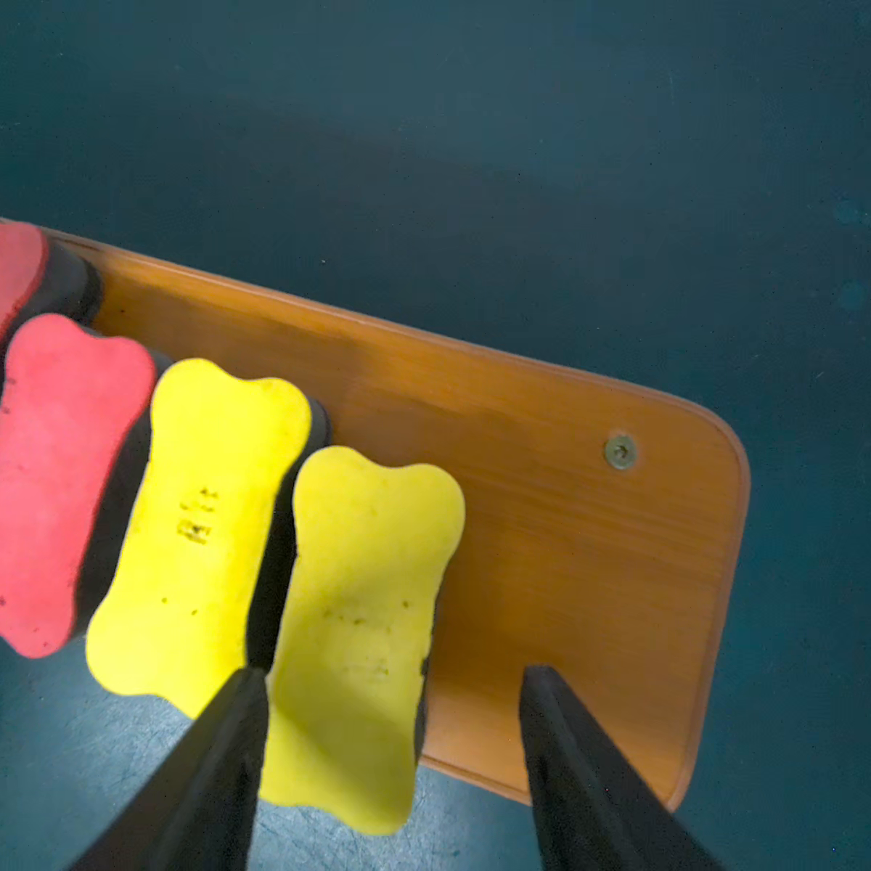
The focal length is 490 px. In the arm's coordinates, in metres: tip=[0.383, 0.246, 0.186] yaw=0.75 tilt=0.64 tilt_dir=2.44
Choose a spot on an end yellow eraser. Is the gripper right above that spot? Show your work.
End yellow eraser: at (364, 589)
Going straight down, the gripper lands at: (399, 702)
Gap right in the image ≈ -0.007 m
Gap up in the image ≈ 0.020 m
Image right, in the arm's axes = (cos(yaw), sin(yaw)) = (cos(0.75), sin(0.75)) = (0.732, 0.682)
Image up, in the arm's axes = (-sin(yaw), cos(yaw)) = (-0.682, 0.732)
Move = gap right × image right + gap up × image up = -0.007 × (0.732, 0.682) + 0.020 × (-0.682, 0.732) = (-0.019, 0.010) m
Goal = tip + move = (0.383, 0.246) + (-0.019, 0.010) = (0.364, 0.256) m
Length of the move = √((-0.019)² + 0.010²) = 0.021 m
Lined up (within 0.02 m)? 0.021 ≥ 0.02, so no
